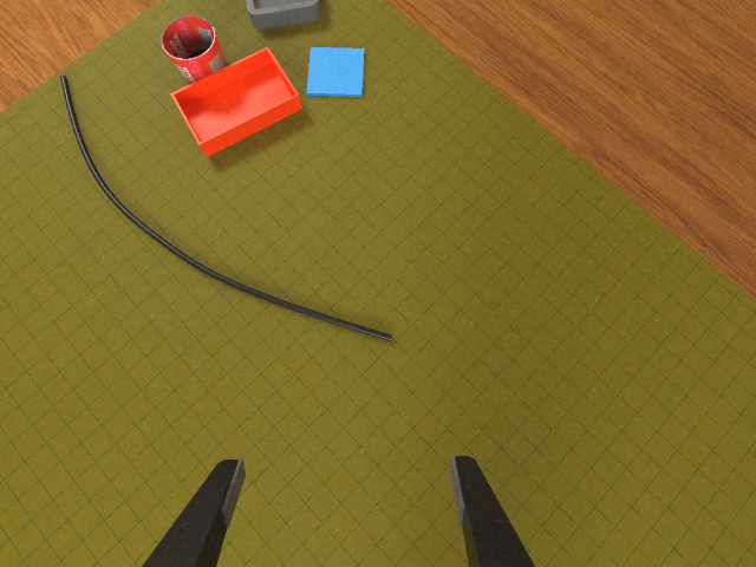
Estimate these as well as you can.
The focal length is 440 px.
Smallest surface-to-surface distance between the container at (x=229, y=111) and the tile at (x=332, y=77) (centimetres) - 1.2 cm
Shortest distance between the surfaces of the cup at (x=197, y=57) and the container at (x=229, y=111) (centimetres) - 0.6 cm
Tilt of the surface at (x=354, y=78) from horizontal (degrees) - 0°
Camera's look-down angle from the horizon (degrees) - 75°
